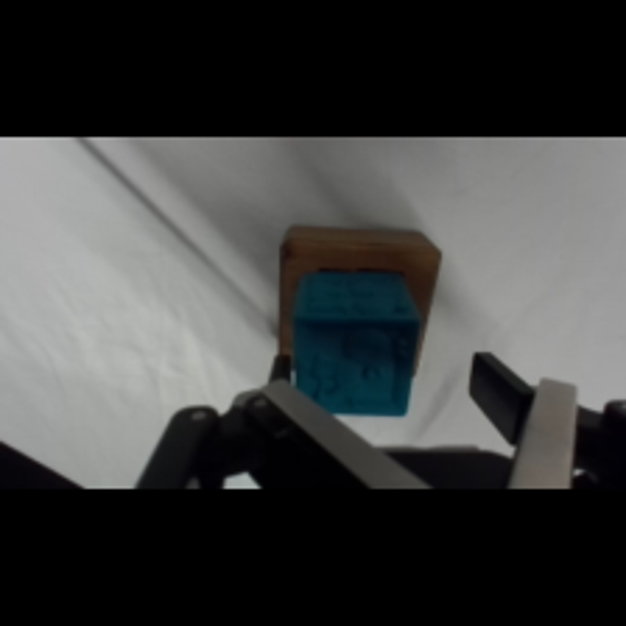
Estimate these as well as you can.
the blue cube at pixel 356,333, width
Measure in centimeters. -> The breadth of the blue cube at pixel 356,333 is about 5.2cm.
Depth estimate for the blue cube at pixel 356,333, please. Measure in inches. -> Measured from the camera, the blue cube at pixel 356,333 is 5.5in away.
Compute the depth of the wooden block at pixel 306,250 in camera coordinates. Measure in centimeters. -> The camera is separated from the wooden block at pixel 306,250 by 18.0cm.
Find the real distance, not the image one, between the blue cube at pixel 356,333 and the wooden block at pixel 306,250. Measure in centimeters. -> From the blue cube at pixel 356,333 to the wooden block at pixel 306,250 it is 6.3cm.
